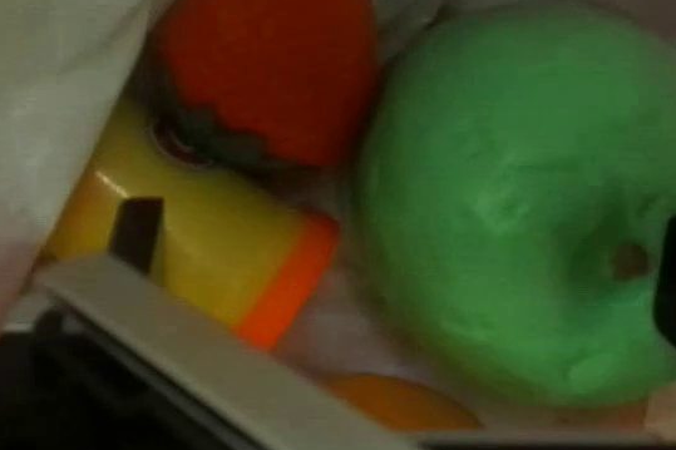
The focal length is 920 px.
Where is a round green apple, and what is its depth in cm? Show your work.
Position in the image: (537, 188)
Edges: (449, 370), (654, 34)
Size in pixels = sqrt((654 - 449)^2 + (370 - 34)^2) = 394 px
Actual size: about 7.5 cm
Distance = focal length * actual size / size in pixels = 920 * 7.5 / 394 = 17.5 cm
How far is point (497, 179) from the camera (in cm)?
16.2
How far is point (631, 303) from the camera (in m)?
0.159
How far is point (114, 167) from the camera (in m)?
0.178
